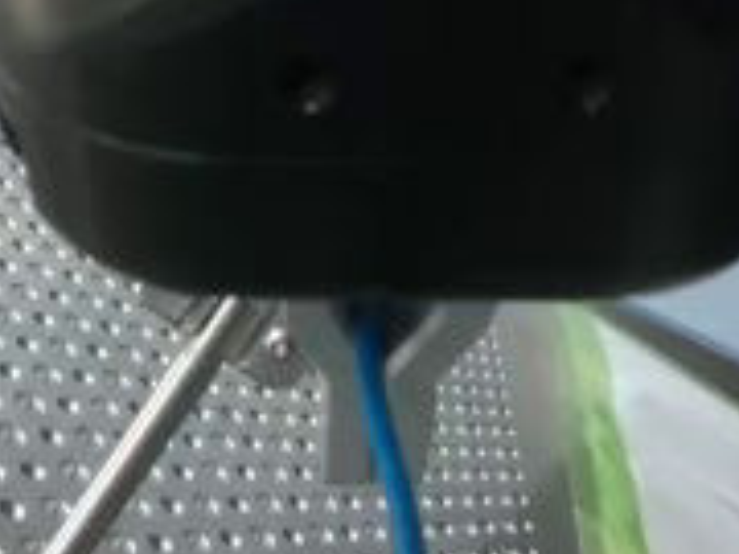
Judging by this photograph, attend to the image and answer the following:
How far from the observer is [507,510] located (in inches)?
19.32

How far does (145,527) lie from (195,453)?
52 mm

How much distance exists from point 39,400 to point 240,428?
0.260ft

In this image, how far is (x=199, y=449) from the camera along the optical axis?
0.389 meters

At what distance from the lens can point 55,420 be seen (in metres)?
0.354

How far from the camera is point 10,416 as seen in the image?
34.1 centimetres

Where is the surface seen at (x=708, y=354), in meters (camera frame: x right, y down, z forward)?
(0.242, 0.057, 0.911)

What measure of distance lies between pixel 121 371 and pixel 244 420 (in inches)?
1.89

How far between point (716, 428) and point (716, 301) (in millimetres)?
195

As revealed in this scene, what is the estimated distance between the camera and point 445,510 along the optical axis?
45.8cm

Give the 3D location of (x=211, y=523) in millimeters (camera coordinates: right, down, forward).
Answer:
(-46, 72, 357)

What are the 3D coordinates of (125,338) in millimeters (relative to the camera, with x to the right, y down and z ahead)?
(-83, 21, 421)

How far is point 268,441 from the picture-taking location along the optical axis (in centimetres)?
41.9

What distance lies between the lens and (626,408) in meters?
0.713

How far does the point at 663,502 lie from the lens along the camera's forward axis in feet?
2.029

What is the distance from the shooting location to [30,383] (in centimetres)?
36.3
